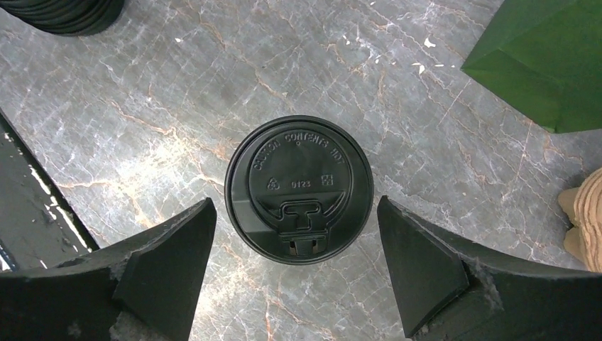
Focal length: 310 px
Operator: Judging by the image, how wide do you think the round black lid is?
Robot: Approximately 86 mm.
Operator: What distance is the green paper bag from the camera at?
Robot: Approximately 223 mm.
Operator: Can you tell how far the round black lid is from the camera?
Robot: Approximately 176 mm.
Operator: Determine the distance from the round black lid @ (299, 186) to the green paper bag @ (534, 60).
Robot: Approximately 200 mm.
